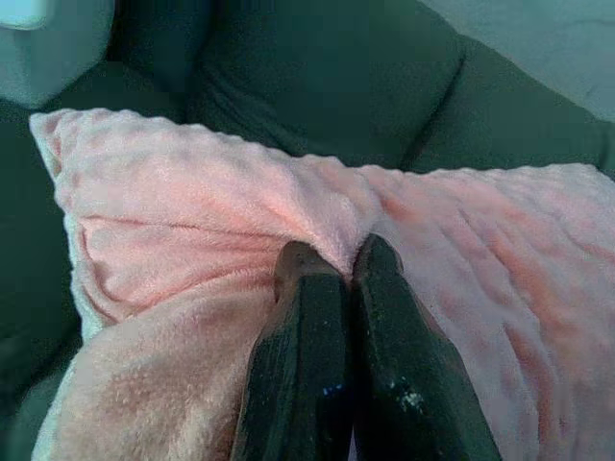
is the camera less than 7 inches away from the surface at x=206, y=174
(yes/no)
Yes.
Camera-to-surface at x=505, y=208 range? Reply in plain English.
The surface at x=505, y=208 sits 7.7 inches from the camera.
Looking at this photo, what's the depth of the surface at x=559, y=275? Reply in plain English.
The distance from the camera to the surface at x=559, y=275 is 6.5 inches.
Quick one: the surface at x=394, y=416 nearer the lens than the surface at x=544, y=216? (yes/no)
Yes.
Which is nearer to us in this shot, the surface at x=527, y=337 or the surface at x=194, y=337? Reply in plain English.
Between the surface at x=527, y=337 and the surface at x=194, y=337, the lens is nearest to the surface at x=194, y=337.
